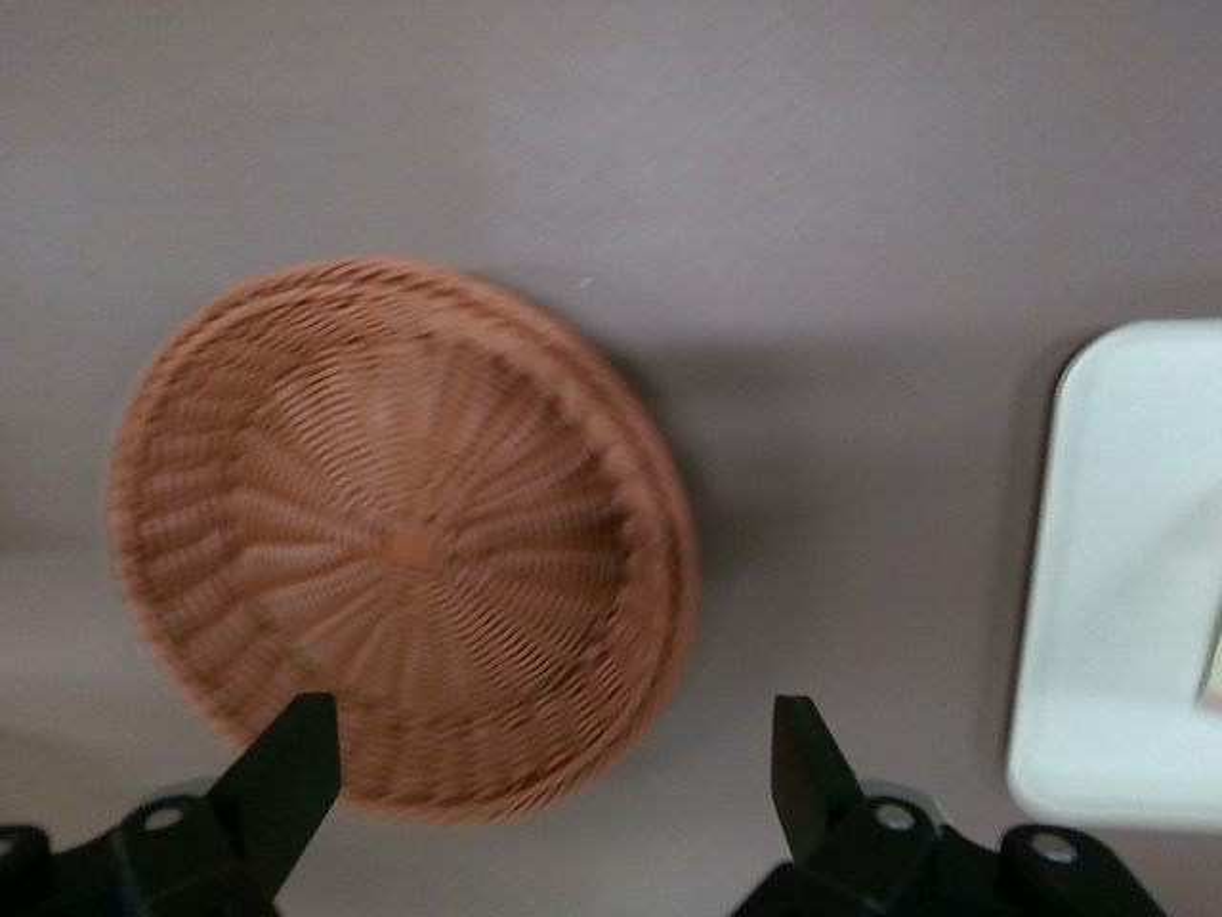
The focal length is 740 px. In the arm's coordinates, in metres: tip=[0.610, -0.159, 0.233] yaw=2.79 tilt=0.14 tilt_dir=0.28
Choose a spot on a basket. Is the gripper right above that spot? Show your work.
Basket: at (401, 535)
Spot straight below the gripper: (633, 484)
Error right in the picture ≈ -0.128 m
Error up in the picture ≈ -0.041 m
Picture right, in the arm's axes = (cos(yaw), sin(yaw)) = (cos(2.79), sin(2.79)) = (-0.939, 0.344)
Picture up, in the arm's axes = (-sin(yaw), cos(yaw)) = (-0.344, -0.939)
Move = error right × picture right + error up × picture up = -0.128 × (-0.939, 0.344) + (-0.041) × (-0.344, -0.939) = (0.134, -0.006) m
New position = tip + move = (0.610, -0.159) + (0.134, -0.006) = (0.744, -0.165) m
Distance to move = √(0.134² + (-0.006)²) = 0.134 m
Lined up (within 0.02 m)? 0.134 ≥ 0.02, so no
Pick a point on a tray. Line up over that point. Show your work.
Tray: at (1127, 574)
Spot straight below the gripper: (633, 484)
Error right in the picture ≈ 0.245 m
Error up in the picture ≈ -0.055 m
Picture right, in the arm's axes = (cos(yaw), sin(yaw)) = (cos(2.79), sin(2.79)) = (-0.939, 0.344)
Picture up, in the arm's axes = (-sin(yaw), cos(yaw)) = (-0.344, -0.939)
Move = error right × picture right + error up × picture up = 0.245 × (-0.939, 0.344) + (-0.055) × (-0.344, -0.939) = (-0.211, 0.136) m
New position = tip + move = (0.610, -0.159) + (-0.211, 0.136) = (0.399, -0.023) m
Distance to move = √((-0.211)² + 0.136²) = 0.251 m
Lined up before the move (within 0.02 m)? 0.251 ≥ 0.02, so no
